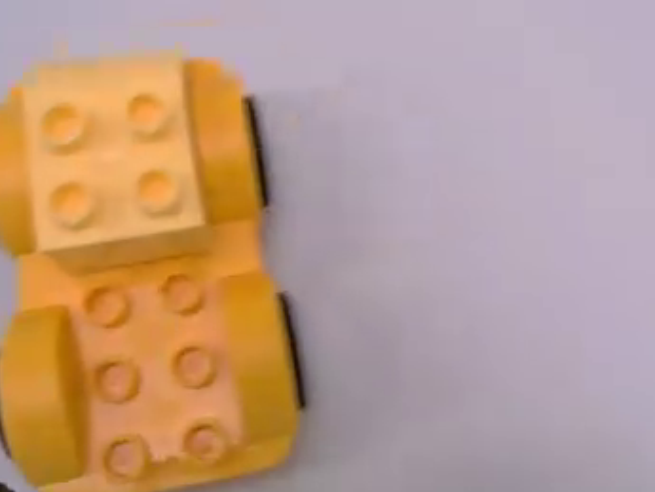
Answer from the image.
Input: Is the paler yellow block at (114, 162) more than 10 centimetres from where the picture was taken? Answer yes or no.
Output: Yes
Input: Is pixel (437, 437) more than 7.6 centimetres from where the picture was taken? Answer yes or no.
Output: Yes
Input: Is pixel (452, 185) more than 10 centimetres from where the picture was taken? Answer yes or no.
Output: Yes
